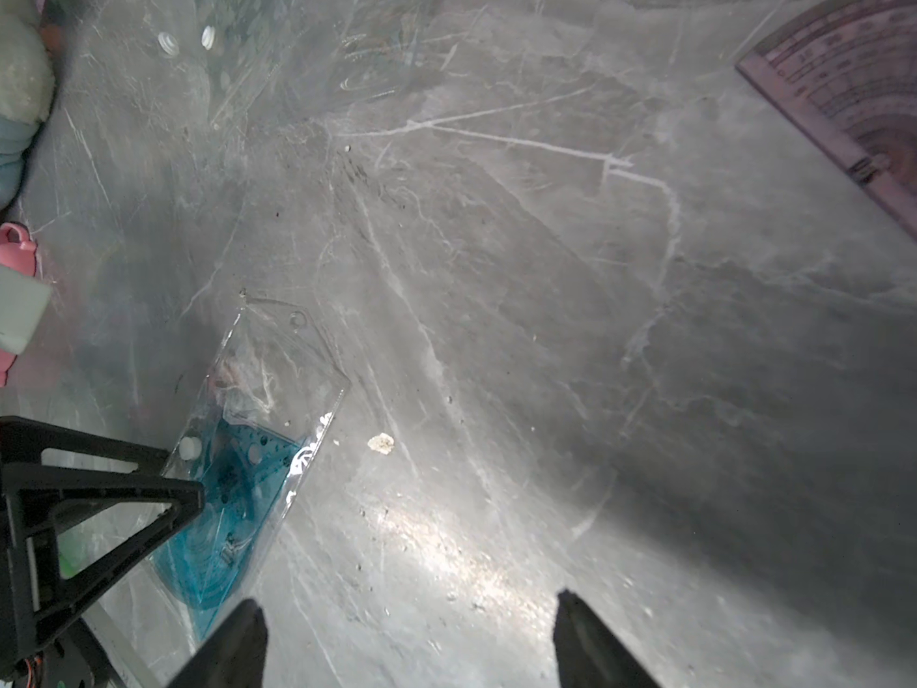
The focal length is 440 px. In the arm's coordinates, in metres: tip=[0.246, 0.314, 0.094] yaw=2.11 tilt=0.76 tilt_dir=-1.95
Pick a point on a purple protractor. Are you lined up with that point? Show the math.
Purple protractor: pixel (902, 107)
Spot straight below the gripper: (510, 538)
Offset right in the picture ≈ 0.114 m
Offset up in the picture ≈ 0.125 m
Picture right, in the arm's axes = (cos(yaw), sin(yaw)) = (cos(2.11), sin(2.11)) = (-0.513, 0.858)
Picture up, in the arm's axes = (-sin(yaw), cos(yaw)) = (-0.858, -0.513)
Move = offset right * picture right + offset up * picture up = 0.114 * (-0.513, 0.858) + 0.125 * (-0.858, -0.513) = (-0.166, 0.034) m
Goal = tip + move = (0.246, 0.314) + (-0.166, 0.034) = (0.080, 0.348) m
Length of the move = sqrt((-0.166)^2 + 0.034^2) = 0.169 m
Lined up (within 0.02 m)? 0.169 >= 0.02, so no
